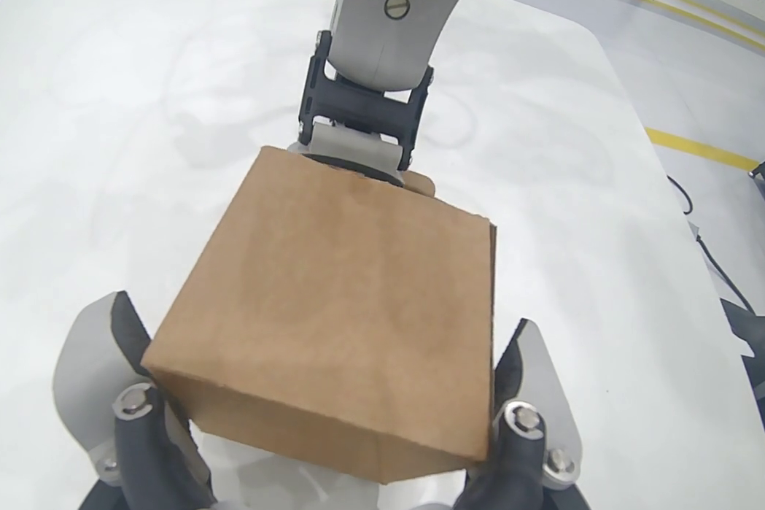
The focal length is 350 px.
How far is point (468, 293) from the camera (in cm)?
10.1
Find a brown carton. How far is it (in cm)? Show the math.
Location: (329, 327)
Edge pixels: (189, 275), (491, 364)
Size in the image = sqrt((491 - 189)^2 + (364 - 275)^2) = 315 px
Physical size: about 8.2 cm
Depth = focal length * physical size / size in the image = 350 * 8.2 / 315 = 9.1 cm
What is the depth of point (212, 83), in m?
0.244
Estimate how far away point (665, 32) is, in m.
1.863
